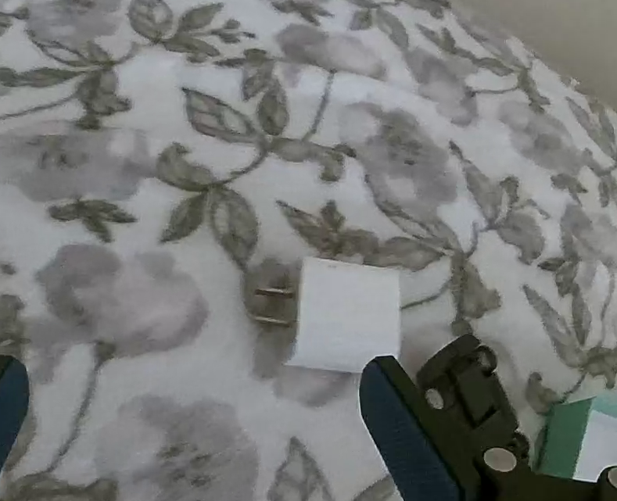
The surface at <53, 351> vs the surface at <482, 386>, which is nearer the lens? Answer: The surface at <53, 351>
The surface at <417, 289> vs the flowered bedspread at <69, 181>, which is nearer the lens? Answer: The flowered bedspread at <69, 181>
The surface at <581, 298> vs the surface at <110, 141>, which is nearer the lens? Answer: The surface at <110, 141>
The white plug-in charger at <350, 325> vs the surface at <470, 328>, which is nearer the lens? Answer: The white plug-in charger at <350, 325>
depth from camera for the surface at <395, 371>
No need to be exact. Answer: 0.11 m
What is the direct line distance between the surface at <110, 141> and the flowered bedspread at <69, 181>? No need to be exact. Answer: 0.03 m
